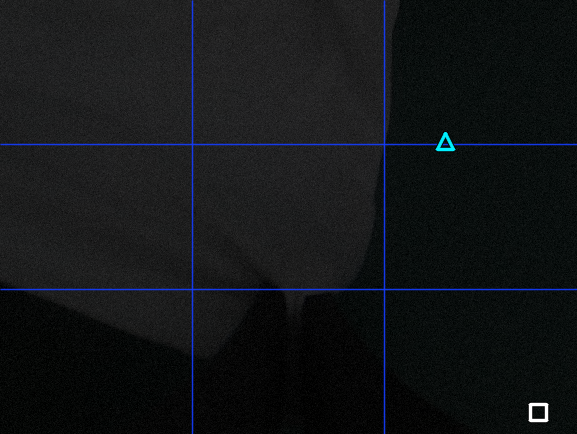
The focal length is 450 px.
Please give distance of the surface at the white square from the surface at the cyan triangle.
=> 6.8 in
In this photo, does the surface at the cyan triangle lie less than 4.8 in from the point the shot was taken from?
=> no
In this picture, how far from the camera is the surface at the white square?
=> 10.7 in
